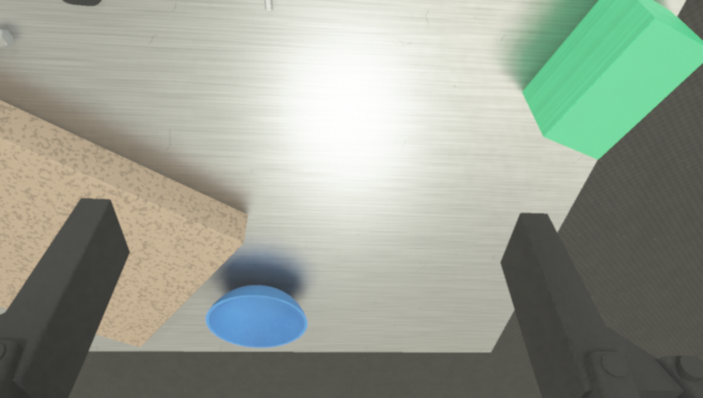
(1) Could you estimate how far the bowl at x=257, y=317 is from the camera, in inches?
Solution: 20.8 inches
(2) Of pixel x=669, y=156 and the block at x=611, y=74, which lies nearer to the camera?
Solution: the block at x=611, y=74
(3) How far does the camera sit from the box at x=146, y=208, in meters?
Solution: 0.367 meters
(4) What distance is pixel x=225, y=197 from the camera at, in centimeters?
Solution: 40.7 centimeters
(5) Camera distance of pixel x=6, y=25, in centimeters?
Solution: 29.7 centimeters
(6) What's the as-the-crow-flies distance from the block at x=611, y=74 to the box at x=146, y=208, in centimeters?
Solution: 31.9 centimeters
